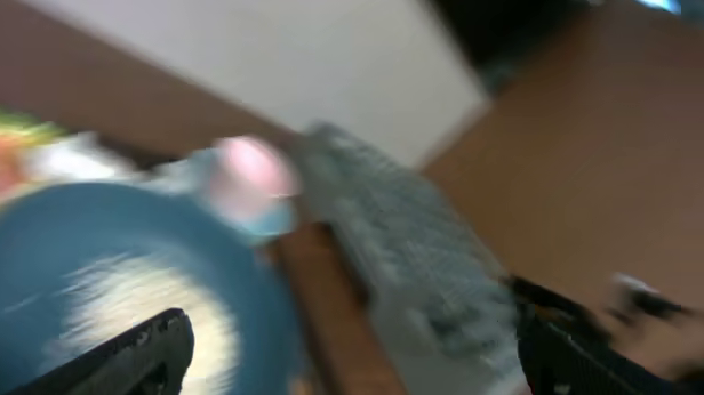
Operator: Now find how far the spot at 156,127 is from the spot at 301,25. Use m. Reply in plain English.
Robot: Estimated: 0.328 meters.
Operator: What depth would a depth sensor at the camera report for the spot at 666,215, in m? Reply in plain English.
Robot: Its depth is about 0.826 meters.
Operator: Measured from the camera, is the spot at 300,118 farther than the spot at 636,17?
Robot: no
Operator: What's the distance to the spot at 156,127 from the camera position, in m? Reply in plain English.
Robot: The depth is 0.442 meters.
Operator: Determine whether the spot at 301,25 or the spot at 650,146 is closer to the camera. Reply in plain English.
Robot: The spot at 301,25 is closest.
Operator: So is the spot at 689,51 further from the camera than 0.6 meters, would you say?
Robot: yes
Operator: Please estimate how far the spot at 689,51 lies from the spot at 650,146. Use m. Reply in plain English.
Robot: Around 0.242 meters.
